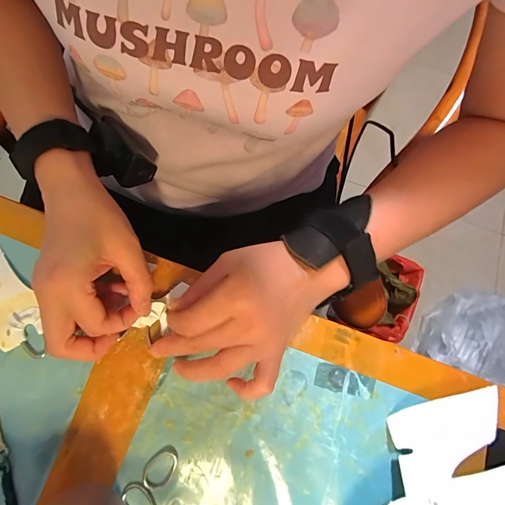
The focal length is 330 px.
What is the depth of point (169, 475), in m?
0.236
